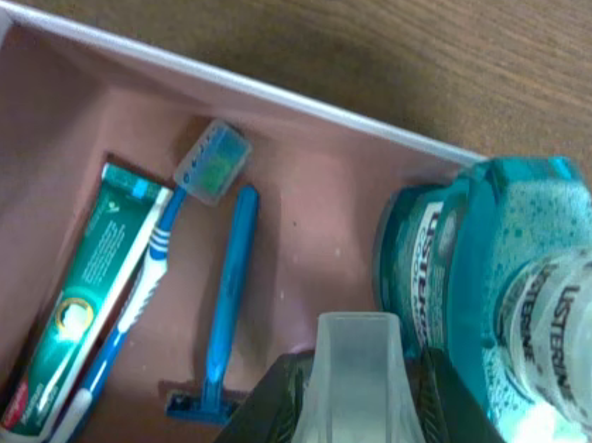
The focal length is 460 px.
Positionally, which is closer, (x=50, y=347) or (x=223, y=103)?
(x=223, y=103)

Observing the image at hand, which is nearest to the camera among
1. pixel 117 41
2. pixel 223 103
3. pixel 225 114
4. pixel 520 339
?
pixel 520 339

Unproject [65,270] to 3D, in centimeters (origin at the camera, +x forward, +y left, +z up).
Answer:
(23.4, 11.1, -2.3)

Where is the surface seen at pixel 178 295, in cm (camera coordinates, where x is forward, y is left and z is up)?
(23.1, 5.7, -3.6)

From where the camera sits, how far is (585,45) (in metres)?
0.23

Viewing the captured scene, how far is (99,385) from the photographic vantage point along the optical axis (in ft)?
0.74

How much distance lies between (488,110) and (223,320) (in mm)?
172

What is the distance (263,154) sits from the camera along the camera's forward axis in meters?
0.23

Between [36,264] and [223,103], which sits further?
[36,264]

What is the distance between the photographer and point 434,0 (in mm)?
233

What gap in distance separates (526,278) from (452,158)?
0.213 feet

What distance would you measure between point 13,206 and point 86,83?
0.207 ft

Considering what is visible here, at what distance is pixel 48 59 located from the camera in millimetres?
175

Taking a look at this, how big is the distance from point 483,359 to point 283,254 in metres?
0.14

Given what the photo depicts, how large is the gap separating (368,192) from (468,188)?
12.1 centimetres

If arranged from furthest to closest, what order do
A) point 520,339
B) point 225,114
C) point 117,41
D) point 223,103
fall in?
point 225,114
point 223,103
point 117,41
point 520,339

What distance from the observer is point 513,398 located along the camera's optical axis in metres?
0.10

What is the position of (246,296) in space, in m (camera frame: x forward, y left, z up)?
(0.232, 0.024, -0.037)

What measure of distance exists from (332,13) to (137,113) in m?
0.11

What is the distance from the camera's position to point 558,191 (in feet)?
0.32

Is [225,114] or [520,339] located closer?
[520,339]

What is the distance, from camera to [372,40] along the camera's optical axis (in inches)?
9.17

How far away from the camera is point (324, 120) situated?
0.495 ft
